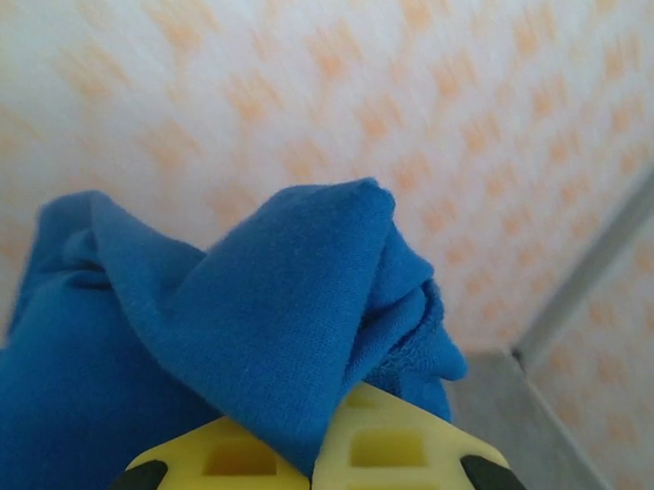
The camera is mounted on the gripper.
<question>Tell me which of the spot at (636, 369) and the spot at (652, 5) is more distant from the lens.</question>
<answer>The spot at (636, 369)</answer>
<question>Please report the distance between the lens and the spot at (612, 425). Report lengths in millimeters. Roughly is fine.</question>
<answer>785 mm</answer>
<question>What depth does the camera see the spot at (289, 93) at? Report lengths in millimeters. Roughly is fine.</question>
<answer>452 mm</answer>
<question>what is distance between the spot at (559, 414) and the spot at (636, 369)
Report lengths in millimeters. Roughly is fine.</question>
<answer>181 mm</answer>
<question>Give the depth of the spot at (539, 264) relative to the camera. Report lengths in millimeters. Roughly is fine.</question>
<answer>785 mm</answer>
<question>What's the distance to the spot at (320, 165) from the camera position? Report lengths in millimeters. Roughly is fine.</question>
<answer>519 mm</answer>
